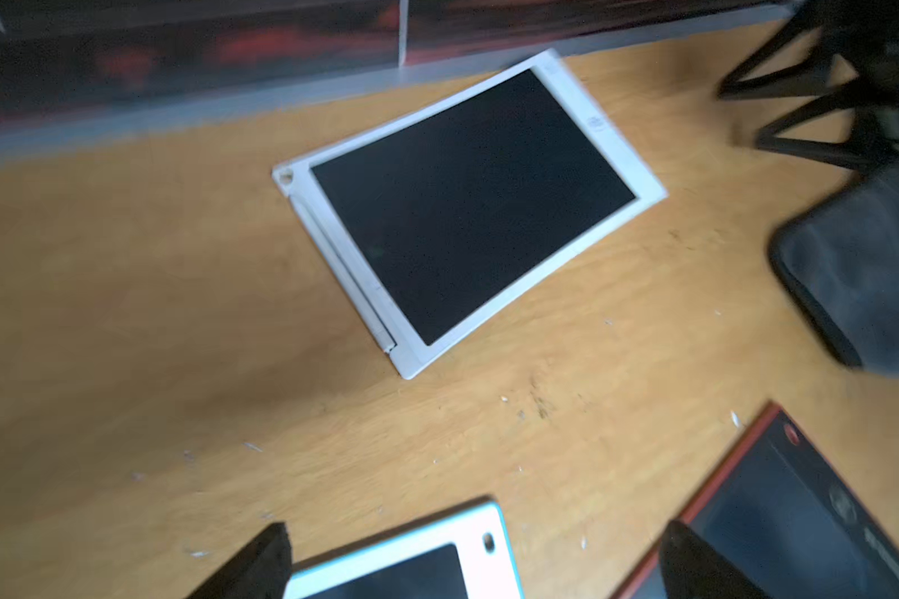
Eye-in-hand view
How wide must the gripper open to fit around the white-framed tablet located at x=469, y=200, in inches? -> 6.0
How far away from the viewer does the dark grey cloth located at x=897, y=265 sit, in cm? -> 30.3
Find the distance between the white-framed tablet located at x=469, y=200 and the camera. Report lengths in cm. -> 27.2
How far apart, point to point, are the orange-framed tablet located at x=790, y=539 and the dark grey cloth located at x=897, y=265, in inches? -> 9.1
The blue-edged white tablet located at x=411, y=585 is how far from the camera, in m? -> 0.196
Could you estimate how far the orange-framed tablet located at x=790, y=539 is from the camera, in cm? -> 24.2
